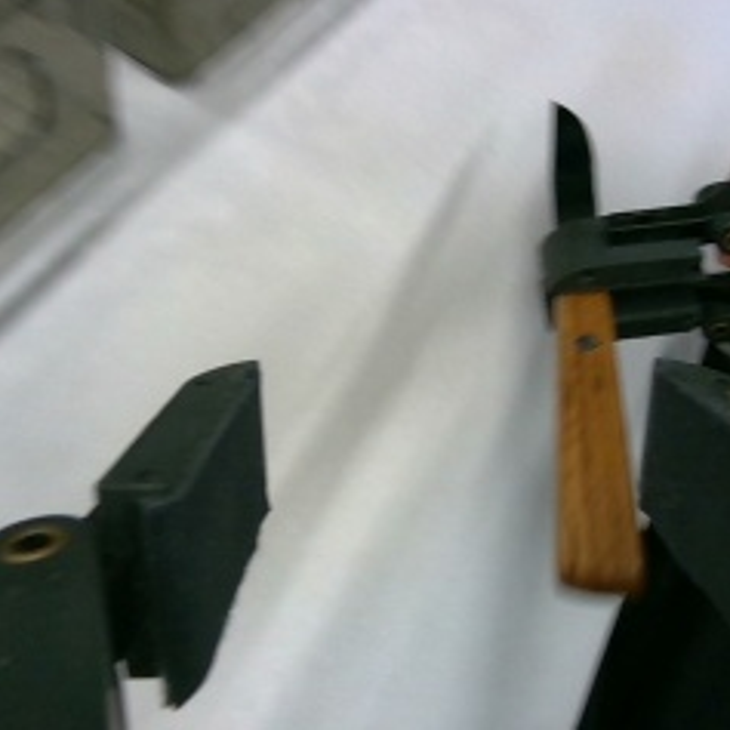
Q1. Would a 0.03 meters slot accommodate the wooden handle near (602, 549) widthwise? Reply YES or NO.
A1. YES

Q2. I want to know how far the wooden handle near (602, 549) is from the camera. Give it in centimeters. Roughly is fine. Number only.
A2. 14

